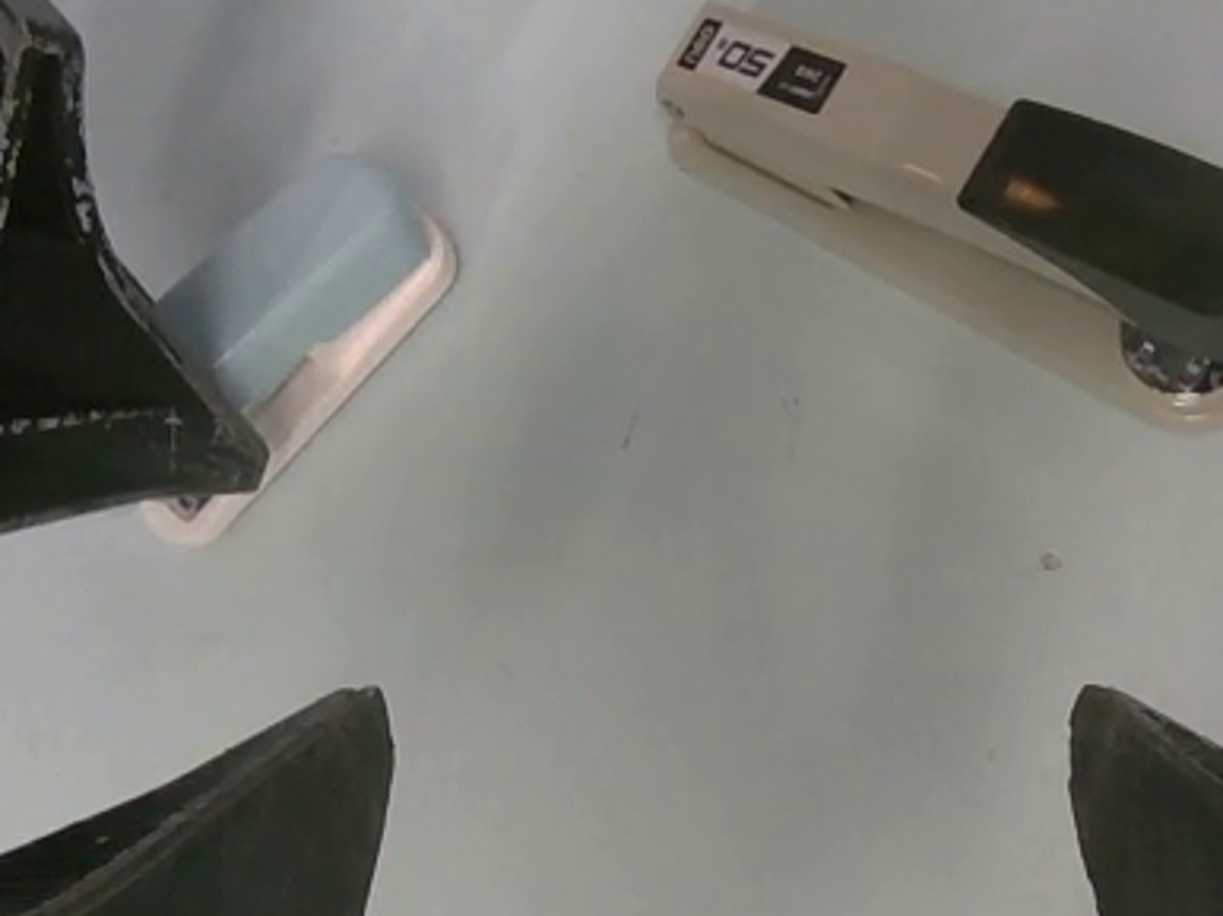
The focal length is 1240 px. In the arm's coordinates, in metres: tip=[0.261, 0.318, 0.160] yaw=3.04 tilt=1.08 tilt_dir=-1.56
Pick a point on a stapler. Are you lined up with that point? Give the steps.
Stapler: pixel (1132, 267)
Where the gripper would land if lowered vertically: (848, 737)
Offset right in the image ≈ 0.063 m
Offset up in the image ≈ 0.084 m
Image right, in the arm's axes = (cos(yaw), sin(yaw)) = (cos(3.04), sin(3.04)) = (-0.995, 0.101)
Image up, in the arm's axes = (-sin(yaw), cos(yaw)) = (-0.101, -0.995)
Move = offset right × image right + offset up × image up = 0.063 × (-0.995, 0.101) + 0.084 × (-0.101, -0.995) = (-0.071, -0.077) m
Goal = tip + move = (0.261, 0.318) + (-0.071, -0.077) = (0.190, 0.241) m
Length of the move = √((-0.071)² + (-0.077)²) = 0.105 m
Lined up (within 0.02 m)? 0.105 ≥ 0.02, so no
